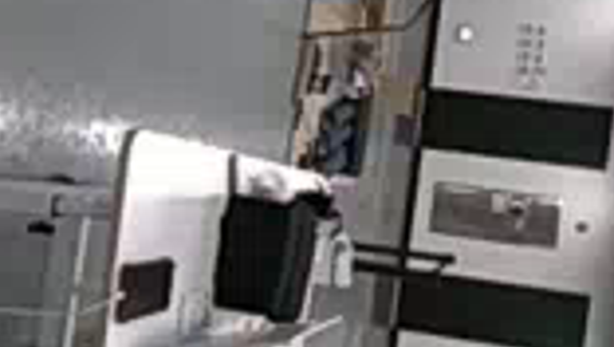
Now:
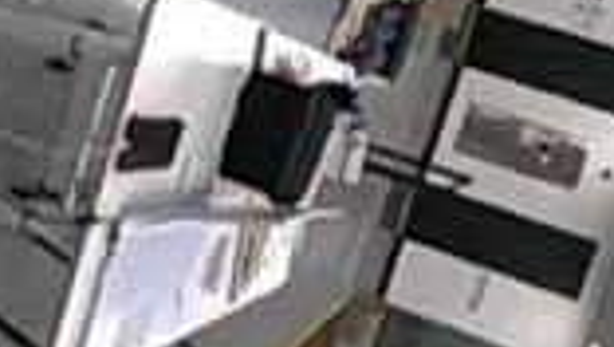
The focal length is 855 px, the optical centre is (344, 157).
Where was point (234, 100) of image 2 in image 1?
[217, 229]
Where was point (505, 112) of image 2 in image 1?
[472, 185]
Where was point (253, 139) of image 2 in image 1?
[242, 264]
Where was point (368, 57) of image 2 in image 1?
[330, 159]
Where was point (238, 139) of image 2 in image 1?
[227, 267]
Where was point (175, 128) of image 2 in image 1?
[166, 268]
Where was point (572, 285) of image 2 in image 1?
[574, 344]
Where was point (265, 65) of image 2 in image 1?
[241, 188]
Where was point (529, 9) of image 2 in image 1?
[473, 82]
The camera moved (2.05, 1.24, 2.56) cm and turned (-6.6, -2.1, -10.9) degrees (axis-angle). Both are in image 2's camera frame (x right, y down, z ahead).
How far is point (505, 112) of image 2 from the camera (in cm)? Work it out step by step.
Match in image 1: (472, 185)
Lens distortion: small
Without the rotation = (472, 185) rotated by (6.6, 2.1, 10.9) degrees = (506, 114)
Shift in y = 114 - 112 = 2 px, too small to triangulate
Depth ≈ 888.8 cm
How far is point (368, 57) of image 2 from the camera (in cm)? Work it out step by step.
Match in image 1: (330, 159)
Lens distortion: small
Without the rotation = (330, 159) rotated by (6.6, 2.1, 10.9) degrees = (370, 61)
Shift in y = 61 - 57 = 4 px, too small to triangulate
Depth ≈ 507.9 cm
